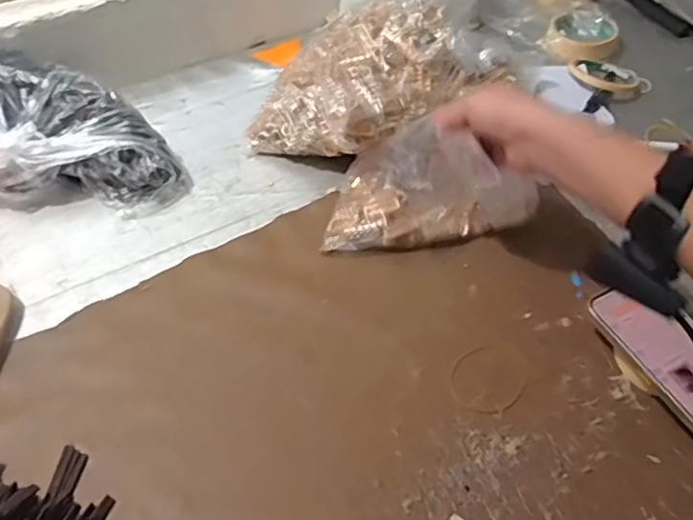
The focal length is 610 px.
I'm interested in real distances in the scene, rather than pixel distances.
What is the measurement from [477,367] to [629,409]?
128mm

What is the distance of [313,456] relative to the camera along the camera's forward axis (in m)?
0.483

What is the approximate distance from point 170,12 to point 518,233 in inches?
20.52

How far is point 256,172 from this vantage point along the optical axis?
69.8 centimetres

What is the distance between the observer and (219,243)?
24.87 inches

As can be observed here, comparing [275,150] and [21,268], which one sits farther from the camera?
[275,150]

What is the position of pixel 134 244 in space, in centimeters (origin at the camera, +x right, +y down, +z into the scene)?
(-21.7, -1.6, 62.9)

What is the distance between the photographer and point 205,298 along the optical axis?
0.581 meters

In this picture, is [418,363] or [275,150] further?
[275,150]

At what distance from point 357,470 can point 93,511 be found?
0.196m

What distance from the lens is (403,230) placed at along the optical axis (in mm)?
605

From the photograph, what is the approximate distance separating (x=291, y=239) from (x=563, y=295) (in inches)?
10.86

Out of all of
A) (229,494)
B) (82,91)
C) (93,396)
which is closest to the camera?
(229,494)

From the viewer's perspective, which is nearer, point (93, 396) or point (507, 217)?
point (93, 396)

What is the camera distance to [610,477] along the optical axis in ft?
1.535

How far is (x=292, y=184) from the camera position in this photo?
2.246ft

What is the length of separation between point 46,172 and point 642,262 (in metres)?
0.573

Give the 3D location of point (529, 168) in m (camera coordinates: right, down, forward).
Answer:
(0.146, -0.073, 0.481)

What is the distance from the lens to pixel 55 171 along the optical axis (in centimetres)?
64.7

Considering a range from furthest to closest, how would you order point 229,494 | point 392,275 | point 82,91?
point 82,91 > point 392,275 > point 229,494

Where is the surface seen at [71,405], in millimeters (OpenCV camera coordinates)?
(-229, 121, 514)

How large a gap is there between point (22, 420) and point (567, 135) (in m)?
0.486

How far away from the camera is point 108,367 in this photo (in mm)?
536
